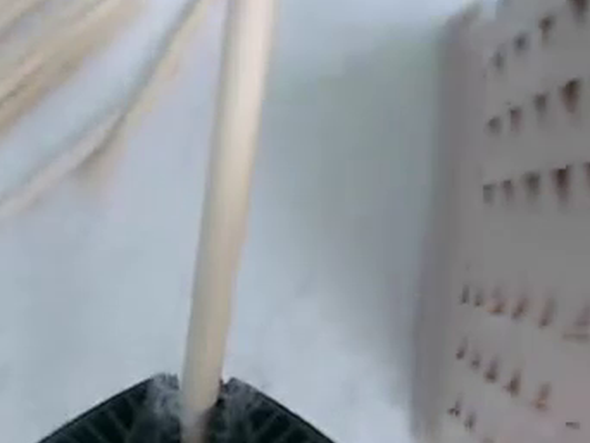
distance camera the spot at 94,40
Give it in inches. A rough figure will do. 10 inches.
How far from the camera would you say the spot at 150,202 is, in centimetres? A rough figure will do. 26 centimetres.
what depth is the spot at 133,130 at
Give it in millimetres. 259 millimetres.
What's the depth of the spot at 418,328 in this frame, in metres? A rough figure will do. 0.26 metres.
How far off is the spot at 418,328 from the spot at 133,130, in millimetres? 115 millimetres.
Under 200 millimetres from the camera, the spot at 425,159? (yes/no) No.
